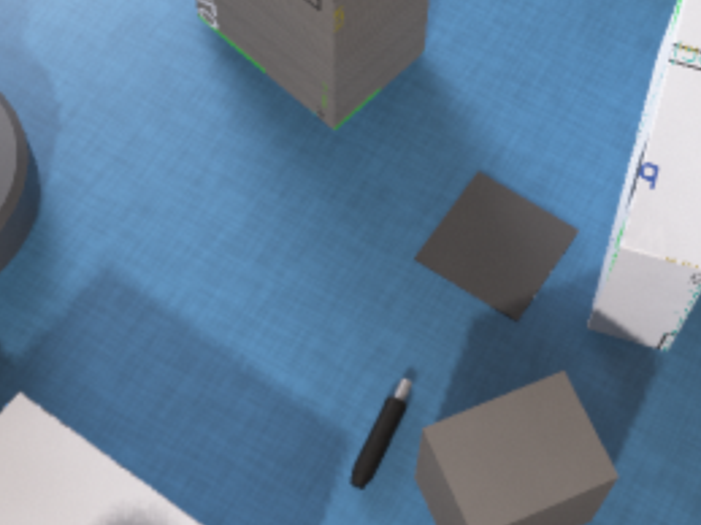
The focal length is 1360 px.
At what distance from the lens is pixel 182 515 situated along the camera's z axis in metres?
0.502

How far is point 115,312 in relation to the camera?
0.619 m

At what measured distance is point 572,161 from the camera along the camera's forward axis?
0.656 m

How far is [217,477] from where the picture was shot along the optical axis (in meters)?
0.586

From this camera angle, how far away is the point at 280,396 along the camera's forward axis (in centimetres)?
60.2

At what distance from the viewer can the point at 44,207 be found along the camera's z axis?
0.642m
